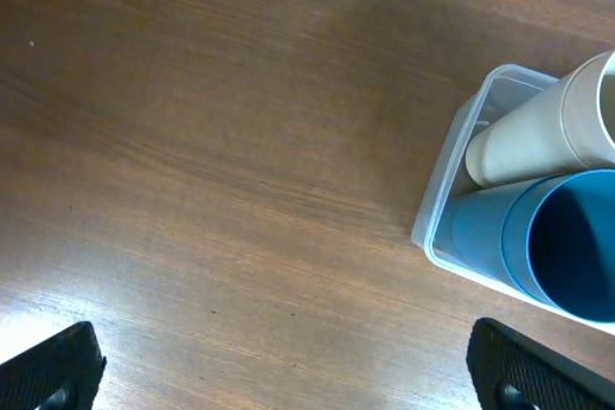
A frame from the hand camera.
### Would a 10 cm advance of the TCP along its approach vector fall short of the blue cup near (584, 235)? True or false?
True

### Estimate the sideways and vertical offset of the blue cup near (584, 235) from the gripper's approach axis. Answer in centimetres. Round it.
22 cm right; 7 cm down

